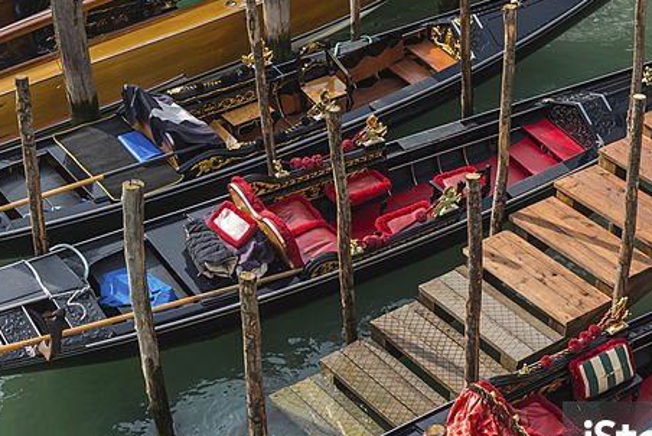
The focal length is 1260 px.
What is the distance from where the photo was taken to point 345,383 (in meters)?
9.81

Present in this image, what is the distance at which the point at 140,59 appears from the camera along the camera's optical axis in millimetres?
13545

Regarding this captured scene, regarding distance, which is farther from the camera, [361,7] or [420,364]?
[361,7]

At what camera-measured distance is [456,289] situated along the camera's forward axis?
1024 cm

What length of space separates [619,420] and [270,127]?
4.32 m

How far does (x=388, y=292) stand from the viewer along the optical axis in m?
11.7

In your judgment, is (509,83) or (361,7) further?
(361,7)

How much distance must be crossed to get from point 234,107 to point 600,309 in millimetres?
4771

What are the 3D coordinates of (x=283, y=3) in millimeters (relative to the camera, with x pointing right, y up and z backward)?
(-450, 2312, -13835)

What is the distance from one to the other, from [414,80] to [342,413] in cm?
498

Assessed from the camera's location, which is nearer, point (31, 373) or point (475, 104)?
point (31, 373)

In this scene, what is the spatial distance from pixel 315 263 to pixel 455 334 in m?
1.45

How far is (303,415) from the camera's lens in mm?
9886

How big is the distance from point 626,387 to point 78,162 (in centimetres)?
559

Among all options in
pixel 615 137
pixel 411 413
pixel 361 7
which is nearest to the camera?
pixel 411 413

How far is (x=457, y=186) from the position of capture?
11.6m

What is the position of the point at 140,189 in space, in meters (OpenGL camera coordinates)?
(-1.28, 0.19, -8.84)

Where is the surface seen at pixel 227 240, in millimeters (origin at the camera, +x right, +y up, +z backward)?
(-841, -195, -10849)

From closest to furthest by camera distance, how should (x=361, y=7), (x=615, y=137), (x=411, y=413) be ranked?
(x=411, y=413)
(x=615, y=137)
(x=361, y=7)

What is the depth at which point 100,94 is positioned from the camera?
13.5 meters

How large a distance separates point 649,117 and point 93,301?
5.12 m

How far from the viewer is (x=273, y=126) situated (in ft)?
42.4

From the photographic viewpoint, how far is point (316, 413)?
9.86 metres
